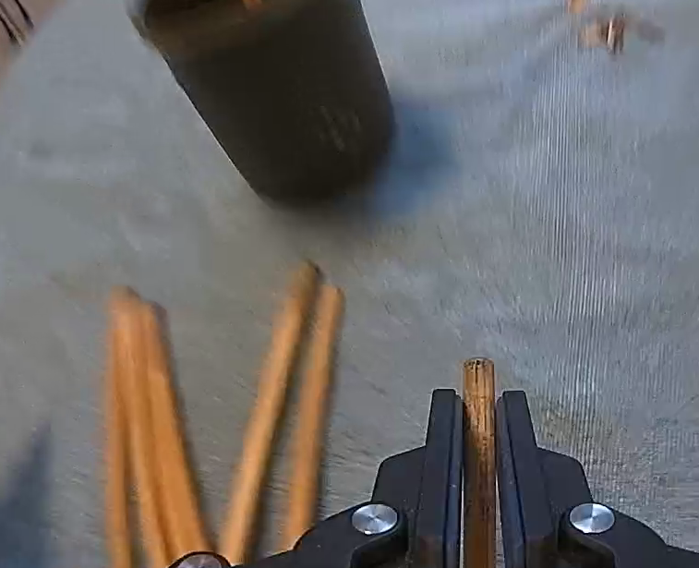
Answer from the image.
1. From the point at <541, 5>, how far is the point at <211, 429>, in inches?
approx. 10.1 inches
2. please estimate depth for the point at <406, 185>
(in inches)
approx. 9.0 inches
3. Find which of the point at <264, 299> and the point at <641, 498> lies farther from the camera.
the point at <264, 299>
